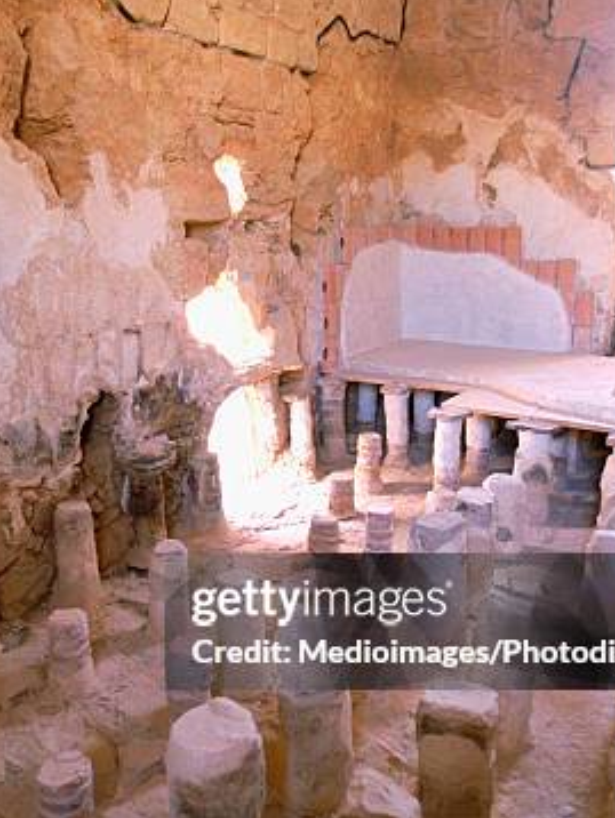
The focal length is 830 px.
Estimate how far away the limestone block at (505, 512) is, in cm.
344.3
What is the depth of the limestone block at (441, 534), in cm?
299.0
